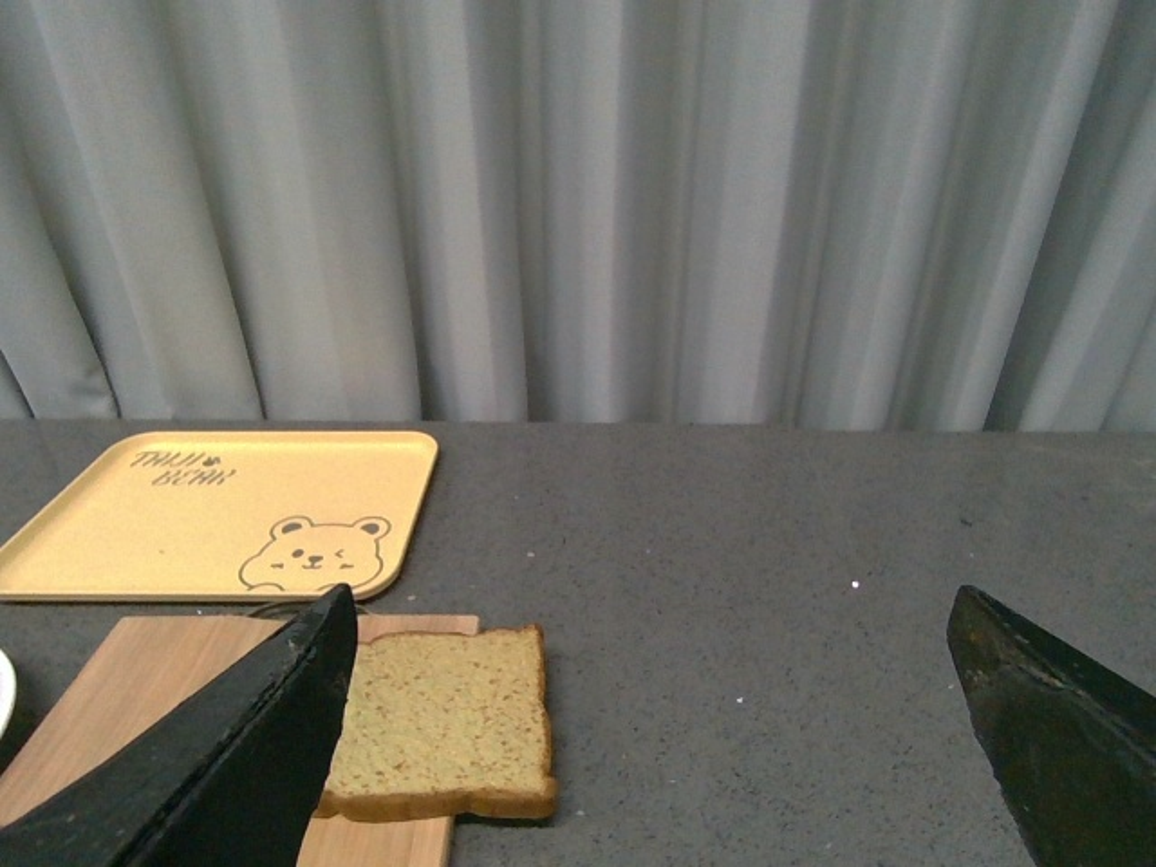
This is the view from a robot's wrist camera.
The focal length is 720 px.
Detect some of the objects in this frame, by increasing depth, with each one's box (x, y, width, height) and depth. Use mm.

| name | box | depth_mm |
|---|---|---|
| bread slice | [318, 625, 238, 197] | 388 |
| white plate | [0, 650, 16, 85] | 412 |
| wooden cutting board | [0, 616, 479, 251] | 436 |
| yellow tray | [0, 432, 437, 169] | 603 |
| gray curtain | [0, 0, 1156, 430] | 662 |

